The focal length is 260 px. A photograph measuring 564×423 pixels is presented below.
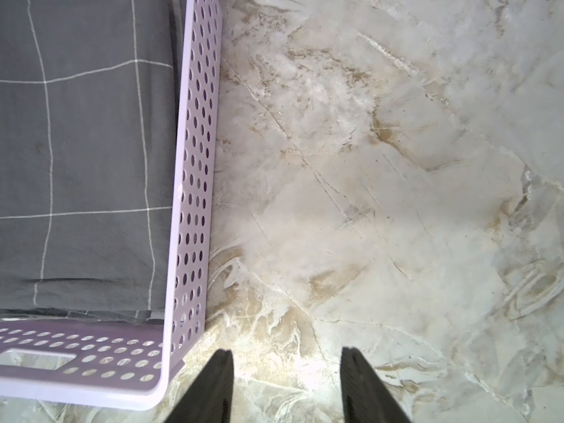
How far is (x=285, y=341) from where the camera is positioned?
24.2cm

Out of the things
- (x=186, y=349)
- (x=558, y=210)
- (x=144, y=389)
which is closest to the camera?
(x=144, y=389)

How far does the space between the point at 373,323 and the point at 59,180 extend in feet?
0.960

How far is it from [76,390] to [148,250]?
9.5cm

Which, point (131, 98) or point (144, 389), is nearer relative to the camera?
point (144, 389)

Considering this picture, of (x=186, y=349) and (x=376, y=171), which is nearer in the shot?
(x=186, y=349)

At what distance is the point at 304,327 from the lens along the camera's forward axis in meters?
0.240

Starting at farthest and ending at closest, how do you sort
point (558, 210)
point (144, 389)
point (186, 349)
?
point (558, 210) → point (186, 349) → point (144, 389)

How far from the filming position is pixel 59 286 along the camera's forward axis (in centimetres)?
21.8

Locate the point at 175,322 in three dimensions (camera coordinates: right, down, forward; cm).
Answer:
(-7.2, 7.0, 17.7)

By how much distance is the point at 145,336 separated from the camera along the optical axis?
232mm

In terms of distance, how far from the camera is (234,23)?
273 millimetres

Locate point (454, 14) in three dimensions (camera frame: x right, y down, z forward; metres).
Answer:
(0.166, -0.175, 0.245)

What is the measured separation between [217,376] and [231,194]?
0.194 metres

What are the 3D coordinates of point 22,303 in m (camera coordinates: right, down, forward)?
(-0.218, 0.073, 0.223)

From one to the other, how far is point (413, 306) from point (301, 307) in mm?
101

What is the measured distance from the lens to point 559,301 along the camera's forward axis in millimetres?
216

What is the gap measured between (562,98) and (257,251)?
12.10 inches

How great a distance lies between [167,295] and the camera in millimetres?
171

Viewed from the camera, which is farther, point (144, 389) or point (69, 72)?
point (69, 72)

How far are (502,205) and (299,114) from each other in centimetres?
20.2

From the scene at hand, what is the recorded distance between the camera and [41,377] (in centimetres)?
17.8

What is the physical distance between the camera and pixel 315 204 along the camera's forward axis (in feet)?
0.814
